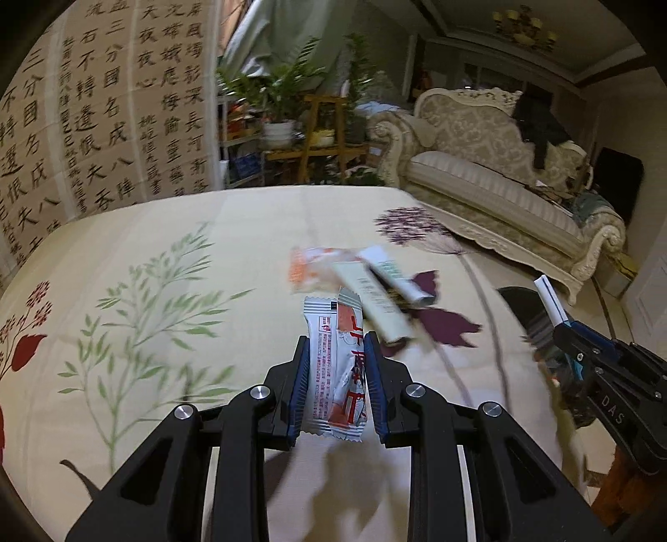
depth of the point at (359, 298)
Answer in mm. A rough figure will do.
135 millimeters

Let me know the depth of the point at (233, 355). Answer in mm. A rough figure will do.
169 millimeters

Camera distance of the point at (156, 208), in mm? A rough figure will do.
330 millimeters

